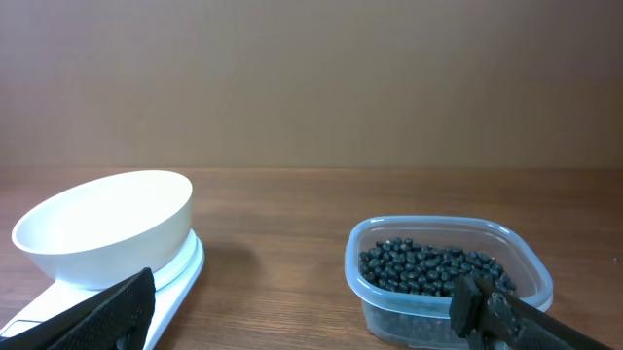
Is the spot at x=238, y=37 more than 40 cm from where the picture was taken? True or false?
true
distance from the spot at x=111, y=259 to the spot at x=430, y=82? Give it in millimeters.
about 525 mm
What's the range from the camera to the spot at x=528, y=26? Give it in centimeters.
about 48.6 cm
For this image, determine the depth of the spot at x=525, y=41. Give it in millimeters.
about 495 mm
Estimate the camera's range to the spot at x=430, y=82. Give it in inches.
about 21.4 in
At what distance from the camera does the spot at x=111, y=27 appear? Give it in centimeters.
about 58.2 cm
